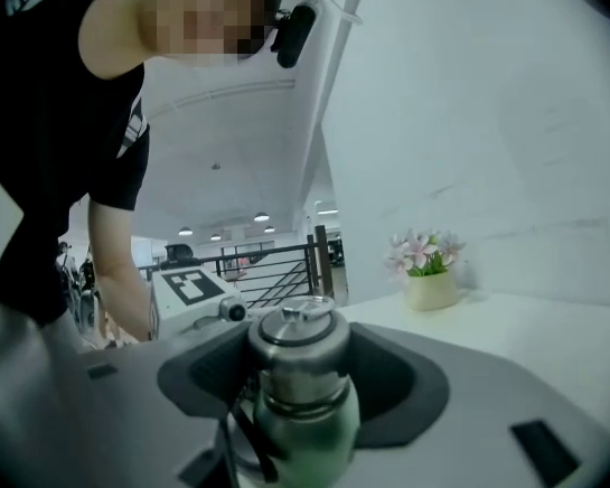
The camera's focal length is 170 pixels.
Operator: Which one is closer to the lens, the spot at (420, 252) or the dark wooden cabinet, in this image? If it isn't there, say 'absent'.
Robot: absent
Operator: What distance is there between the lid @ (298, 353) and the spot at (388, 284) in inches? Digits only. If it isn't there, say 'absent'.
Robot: 32.3
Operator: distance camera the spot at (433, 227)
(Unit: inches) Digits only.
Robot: 18.4
